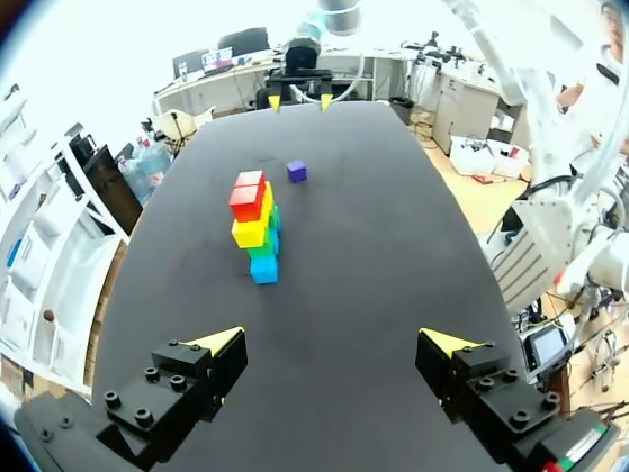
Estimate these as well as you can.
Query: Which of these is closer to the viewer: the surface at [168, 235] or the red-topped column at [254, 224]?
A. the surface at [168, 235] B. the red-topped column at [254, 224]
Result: B.
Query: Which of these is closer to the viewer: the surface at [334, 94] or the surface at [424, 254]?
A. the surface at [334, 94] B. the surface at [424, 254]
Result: B.
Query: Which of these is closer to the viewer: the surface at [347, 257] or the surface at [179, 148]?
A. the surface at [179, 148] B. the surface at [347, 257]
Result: B.
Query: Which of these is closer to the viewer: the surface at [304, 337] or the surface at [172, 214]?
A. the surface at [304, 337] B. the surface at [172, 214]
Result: A.
